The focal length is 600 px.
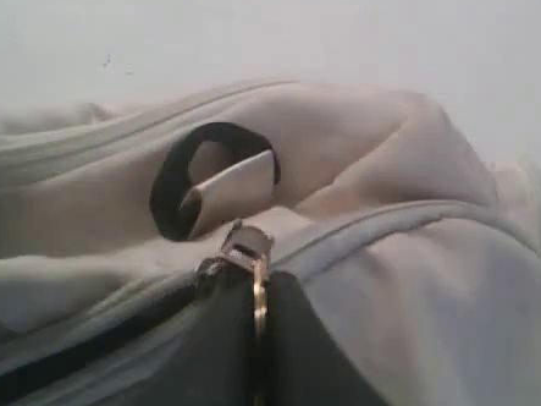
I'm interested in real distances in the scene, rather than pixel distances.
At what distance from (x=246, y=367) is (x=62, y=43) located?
1.077 feet

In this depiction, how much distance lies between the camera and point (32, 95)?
351 millimetres

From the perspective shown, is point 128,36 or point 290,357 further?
point 128,36

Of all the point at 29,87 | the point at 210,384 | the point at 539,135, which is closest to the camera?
the point at 210,384

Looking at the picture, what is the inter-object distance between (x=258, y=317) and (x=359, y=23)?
1.229ft

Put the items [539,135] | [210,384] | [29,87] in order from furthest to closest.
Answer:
[539,135] > [29,87] > [210,384]

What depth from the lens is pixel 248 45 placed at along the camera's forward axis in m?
0.405

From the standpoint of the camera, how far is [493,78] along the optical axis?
44.4 centimetres

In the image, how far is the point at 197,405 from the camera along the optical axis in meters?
0.074

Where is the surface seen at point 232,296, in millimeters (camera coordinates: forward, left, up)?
(104, 6, -16)

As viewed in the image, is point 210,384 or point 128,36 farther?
point 128,36

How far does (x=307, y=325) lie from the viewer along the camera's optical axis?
0.318 ft

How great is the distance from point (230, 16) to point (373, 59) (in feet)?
0.348

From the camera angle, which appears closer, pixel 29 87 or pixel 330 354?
pixel 330 354

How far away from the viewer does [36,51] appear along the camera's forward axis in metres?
0.364

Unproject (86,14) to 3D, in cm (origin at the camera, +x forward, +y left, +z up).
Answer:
(38.4, 12.0, 12.3)

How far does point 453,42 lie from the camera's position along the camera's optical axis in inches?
17.74

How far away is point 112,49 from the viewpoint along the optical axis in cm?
37.8

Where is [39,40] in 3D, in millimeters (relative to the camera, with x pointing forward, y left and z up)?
(368, 144, 101)

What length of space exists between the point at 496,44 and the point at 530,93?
0.152 feet

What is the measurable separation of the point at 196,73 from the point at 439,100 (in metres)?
0.172

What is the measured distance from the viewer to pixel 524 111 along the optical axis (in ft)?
1.437
